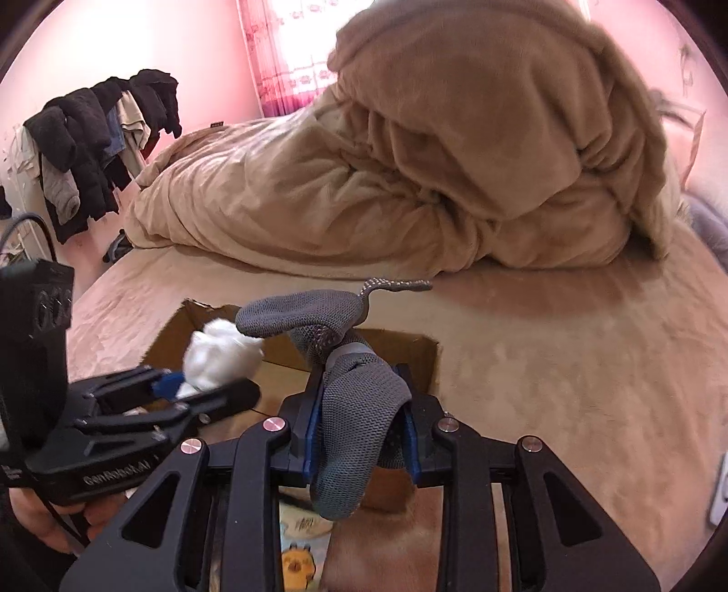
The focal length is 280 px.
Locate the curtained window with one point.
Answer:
[291,50]

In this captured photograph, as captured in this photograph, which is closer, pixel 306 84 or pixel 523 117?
pixel 523 117

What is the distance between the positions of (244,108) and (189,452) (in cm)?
309.6

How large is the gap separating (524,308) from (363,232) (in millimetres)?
216

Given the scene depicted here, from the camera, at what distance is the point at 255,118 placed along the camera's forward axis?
2.372 metres

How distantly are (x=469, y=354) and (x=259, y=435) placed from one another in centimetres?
22.3

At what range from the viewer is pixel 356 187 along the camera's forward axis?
32.5cm

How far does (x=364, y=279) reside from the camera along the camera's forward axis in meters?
0.365

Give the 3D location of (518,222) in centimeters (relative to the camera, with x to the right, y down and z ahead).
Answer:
(19.6, -9.5, 29.8)

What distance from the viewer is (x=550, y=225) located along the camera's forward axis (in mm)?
287

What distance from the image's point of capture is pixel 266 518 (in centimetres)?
4.5

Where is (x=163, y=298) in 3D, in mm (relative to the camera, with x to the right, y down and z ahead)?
(-342, 0, 403)

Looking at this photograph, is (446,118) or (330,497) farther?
(446,118)

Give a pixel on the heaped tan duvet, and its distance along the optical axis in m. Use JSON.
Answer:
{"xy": [455, 150], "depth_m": 0.221}

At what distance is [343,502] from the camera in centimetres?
7.8

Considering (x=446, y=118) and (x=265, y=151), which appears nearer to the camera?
(x=446, y=118)

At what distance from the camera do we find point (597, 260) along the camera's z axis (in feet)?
1.001

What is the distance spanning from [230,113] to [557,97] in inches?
111.97

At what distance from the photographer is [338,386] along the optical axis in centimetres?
9.8
